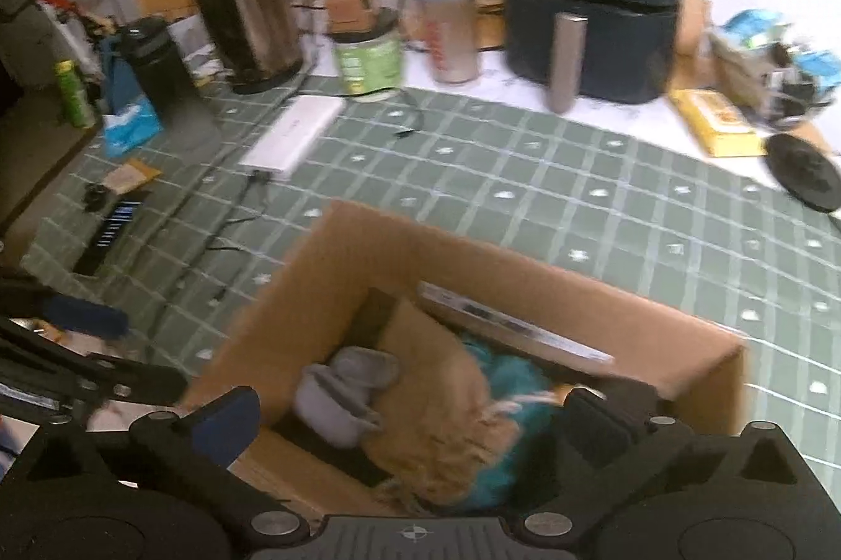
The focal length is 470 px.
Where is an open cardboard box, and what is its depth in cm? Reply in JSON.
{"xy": [296, 296], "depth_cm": 27.6}
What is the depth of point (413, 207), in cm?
50.5
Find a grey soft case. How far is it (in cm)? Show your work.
Location: (346, 395)
Edge pixels: (301, 377), (370, 404)
Apparent span = √((370 − 301)² + (404 − 377)²) = 74 px
Actual span ≈ 4.7 cm
Depth = focal length × actual span ÷ apparent span = 470 × 4.7 ÷ 74 = 29.9 cm
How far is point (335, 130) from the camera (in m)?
0.611
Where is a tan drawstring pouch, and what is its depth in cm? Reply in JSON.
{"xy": [451, 407], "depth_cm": 25.2}
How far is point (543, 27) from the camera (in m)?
0.532
